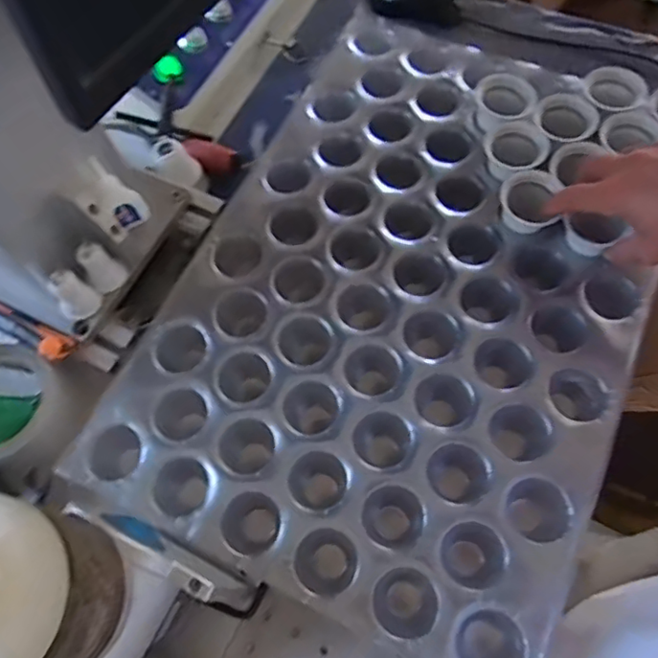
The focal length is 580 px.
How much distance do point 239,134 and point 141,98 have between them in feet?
0.347

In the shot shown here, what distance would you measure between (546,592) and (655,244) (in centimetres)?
25.6

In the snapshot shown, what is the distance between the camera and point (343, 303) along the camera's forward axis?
482mm

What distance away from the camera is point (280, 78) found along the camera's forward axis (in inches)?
26.46

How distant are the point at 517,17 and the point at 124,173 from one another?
50.7cm

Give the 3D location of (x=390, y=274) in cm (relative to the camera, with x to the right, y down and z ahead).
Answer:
(5.2, -4.6, 49.4)

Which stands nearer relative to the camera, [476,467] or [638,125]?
[476,467]

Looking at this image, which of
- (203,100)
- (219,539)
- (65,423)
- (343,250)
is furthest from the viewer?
(203,100)

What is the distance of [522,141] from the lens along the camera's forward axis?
1.755ft

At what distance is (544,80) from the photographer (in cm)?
60.5

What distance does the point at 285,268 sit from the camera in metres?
0.507

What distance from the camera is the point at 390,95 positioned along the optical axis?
61.4 cm

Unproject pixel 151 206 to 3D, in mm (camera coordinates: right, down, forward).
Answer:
(-161, -110, 528)

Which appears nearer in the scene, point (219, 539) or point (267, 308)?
point (219, 539)

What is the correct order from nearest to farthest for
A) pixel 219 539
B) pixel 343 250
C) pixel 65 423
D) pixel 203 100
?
pixel 219 539
pixel 65 423
pixel 343 250
pixel 203 100

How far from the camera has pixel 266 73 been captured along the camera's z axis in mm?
668

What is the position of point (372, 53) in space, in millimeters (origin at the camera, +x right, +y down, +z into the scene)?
(45, -290, 626)

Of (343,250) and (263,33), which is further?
(263,33)

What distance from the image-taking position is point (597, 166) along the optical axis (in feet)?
1.480

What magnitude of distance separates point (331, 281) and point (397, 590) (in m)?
0.254

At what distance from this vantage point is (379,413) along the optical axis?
0.447m

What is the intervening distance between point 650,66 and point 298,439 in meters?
0.579

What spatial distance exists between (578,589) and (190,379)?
414 millimetres
